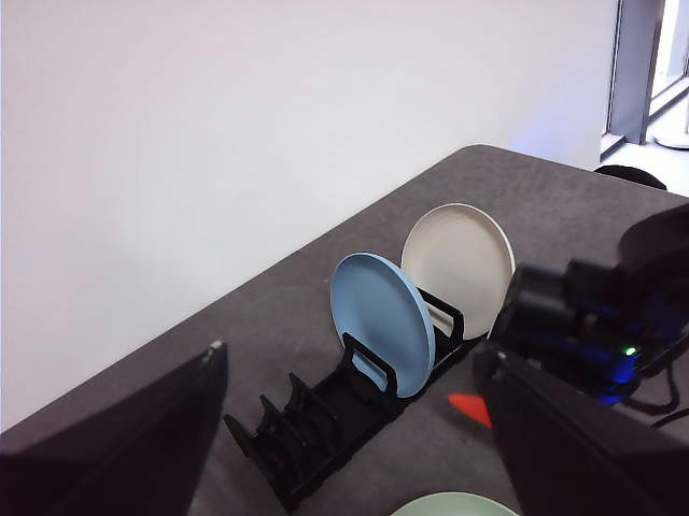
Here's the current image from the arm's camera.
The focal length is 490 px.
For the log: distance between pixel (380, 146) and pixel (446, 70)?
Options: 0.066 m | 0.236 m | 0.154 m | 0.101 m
0.236 m
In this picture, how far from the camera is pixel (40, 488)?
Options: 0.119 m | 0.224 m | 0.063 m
0.063 m
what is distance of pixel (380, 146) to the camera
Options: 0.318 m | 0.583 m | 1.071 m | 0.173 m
1.071 m
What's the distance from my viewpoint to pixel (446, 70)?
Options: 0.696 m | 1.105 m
1.105 m
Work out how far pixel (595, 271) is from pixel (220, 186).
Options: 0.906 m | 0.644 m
0.644 m
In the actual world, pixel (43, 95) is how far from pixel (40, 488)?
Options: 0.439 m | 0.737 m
0.737 m
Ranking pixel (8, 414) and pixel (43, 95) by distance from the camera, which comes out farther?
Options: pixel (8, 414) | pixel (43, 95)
pixel (8, 414)
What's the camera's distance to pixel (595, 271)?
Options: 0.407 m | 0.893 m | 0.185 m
0.407 m
